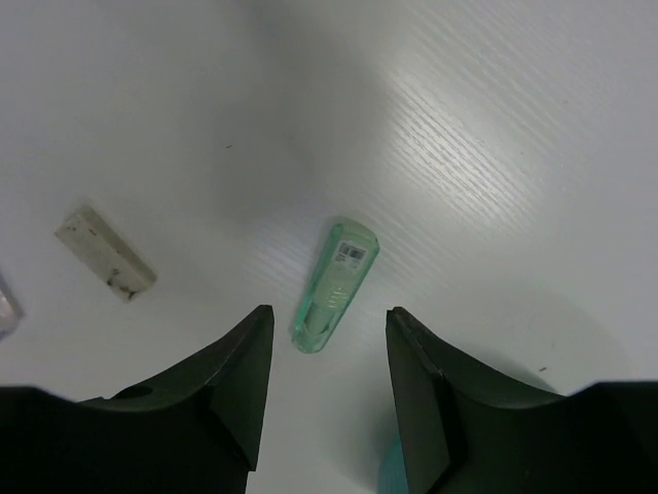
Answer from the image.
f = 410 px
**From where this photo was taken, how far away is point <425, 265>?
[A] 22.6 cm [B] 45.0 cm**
A

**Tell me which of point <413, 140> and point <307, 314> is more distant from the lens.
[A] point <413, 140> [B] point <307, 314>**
B

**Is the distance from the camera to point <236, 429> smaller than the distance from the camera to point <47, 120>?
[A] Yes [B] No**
A

